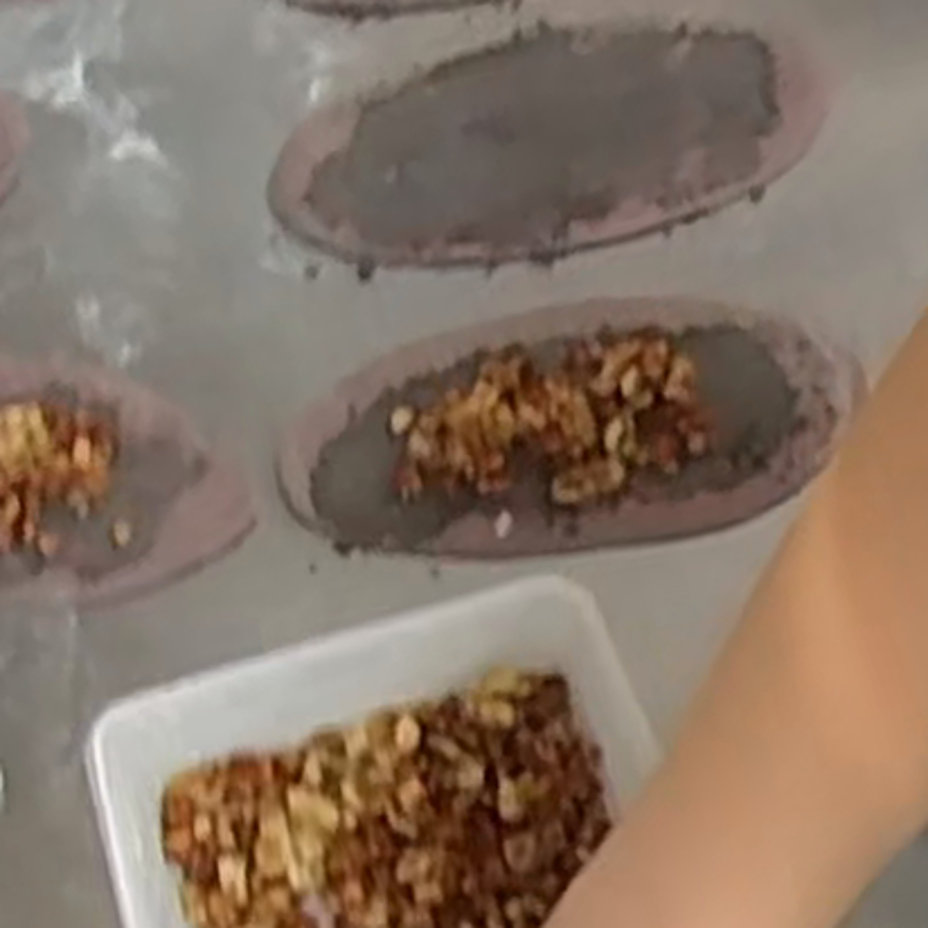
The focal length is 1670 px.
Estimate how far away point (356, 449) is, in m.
0.547
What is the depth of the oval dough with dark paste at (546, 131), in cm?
59.4
